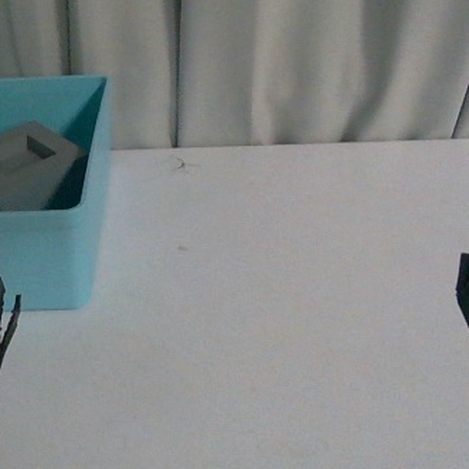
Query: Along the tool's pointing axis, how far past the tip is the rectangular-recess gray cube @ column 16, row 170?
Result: 32.5 cm more.
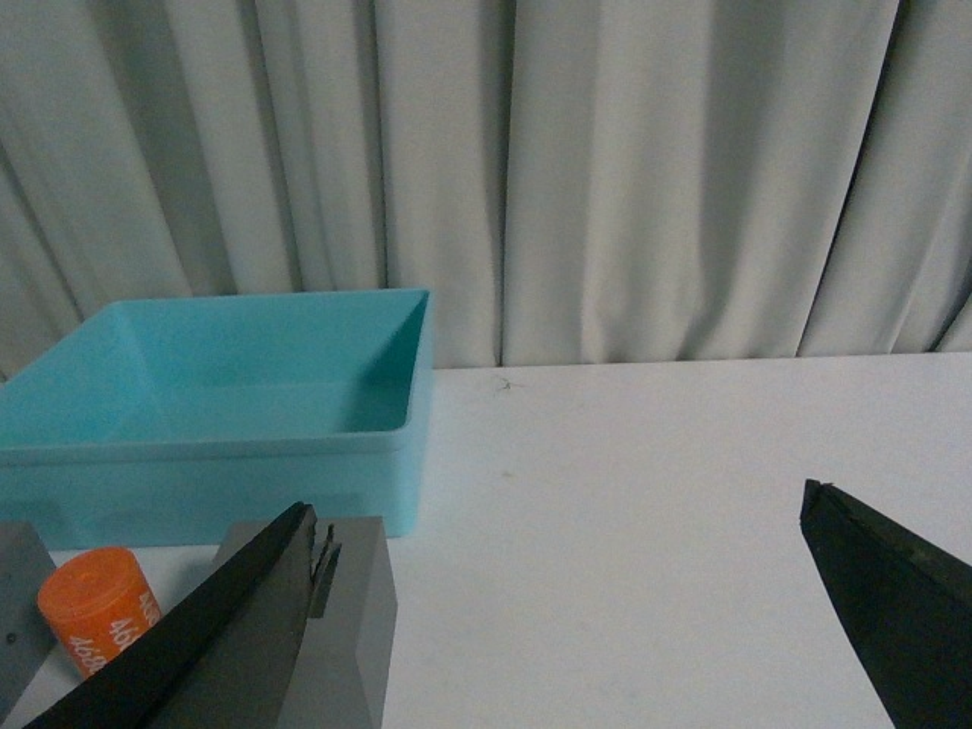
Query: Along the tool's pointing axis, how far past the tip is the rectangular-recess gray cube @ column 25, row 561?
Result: 17.1 cm more.
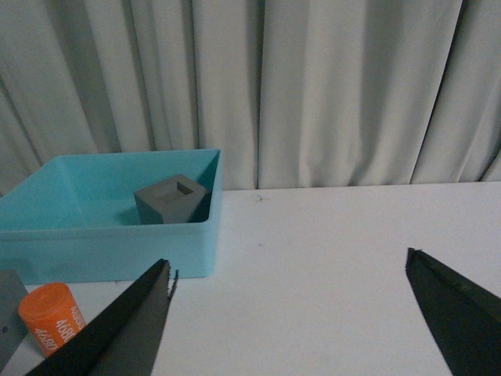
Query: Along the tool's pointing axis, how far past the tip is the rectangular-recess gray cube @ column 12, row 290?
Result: 16.9 cm more.
